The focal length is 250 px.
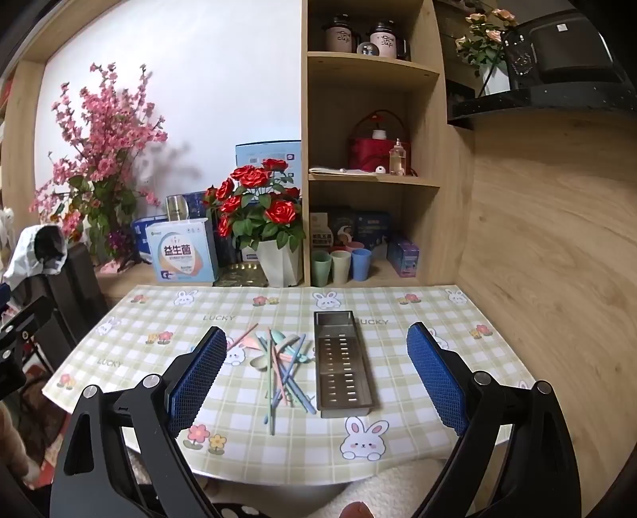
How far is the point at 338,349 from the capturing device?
534 millimetres

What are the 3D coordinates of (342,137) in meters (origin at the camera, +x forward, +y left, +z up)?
(0.903, -0.113, 0.517)

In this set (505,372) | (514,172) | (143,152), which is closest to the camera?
(505,372)

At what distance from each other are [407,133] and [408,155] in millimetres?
107

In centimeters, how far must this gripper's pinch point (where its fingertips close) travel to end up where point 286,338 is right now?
44.4

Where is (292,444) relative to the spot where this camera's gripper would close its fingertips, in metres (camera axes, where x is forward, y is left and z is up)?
(0.189, 0.037, -0.251)

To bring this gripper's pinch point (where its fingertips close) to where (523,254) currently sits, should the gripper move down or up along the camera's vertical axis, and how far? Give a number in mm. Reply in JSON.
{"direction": "up", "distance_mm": 62}

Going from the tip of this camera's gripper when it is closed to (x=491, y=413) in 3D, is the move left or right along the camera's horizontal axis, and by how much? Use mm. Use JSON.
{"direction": "right", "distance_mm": 54}

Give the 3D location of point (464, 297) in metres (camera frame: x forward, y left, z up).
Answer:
(0.712, -0.503, -0.110)

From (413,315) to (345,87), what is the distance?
886 mm

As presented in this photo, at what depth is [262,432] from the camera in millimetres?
337

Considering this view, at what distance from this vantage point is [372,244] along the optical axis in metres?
1.038

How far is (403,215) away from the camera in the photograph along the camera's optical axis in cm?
100.1

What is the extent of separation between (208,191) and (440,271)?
33.39 inches

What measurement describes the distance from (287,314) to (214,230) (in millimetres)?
496

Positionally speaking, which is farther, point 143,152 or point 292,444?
point 143,152

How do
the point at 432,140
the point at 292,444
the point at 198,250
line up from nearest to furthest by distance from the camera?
1. the point at 292,444
2. the point at 432,140
3. the point at 198,250

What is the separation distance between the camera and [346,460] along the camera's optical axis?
28.6cm

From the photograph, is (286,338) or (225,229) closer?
(286,338)

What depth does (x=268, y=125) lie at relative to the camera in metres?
0.916

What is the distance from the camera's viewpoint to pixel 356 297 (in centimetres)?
74.3

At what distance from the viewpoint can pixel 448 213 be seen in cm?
70.3

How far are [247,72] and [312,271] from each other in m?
0.905

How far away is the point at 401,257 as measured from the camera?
88.7cm

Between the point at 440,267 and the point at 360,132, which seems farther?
the point at 360,132

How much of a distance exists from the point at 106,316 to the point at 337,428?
30.65 inches

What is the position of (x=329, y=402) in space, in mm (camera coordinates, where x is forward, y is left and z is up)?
(400, -28, -251)
